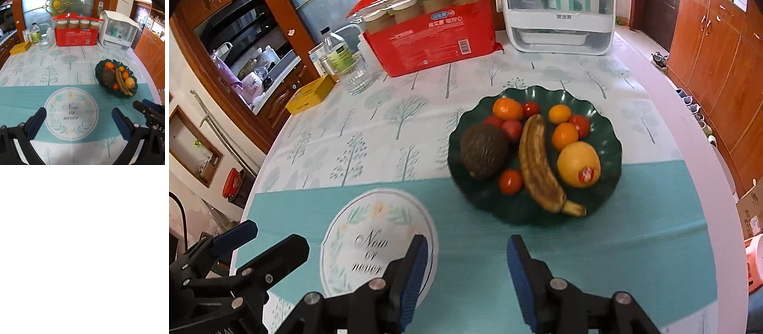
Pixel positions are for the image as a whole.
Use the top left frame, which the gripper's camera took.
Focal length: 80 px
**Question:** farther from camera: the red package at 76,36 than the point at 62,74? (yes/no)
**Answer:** yes

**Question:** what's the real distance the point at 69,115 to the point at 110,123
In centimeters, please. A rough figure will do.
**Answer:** around 16 cm

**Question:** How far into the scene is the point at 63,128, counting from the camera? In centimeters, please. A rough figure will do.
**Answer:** around 23 cm

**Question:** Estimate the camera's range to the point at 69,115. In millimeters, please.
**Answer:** around 254 mm

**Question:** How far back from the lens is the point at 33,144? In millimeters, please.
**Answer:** around 168 mm

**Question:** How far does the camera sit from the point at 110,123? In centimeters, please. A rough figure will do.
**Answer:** around 25 cm

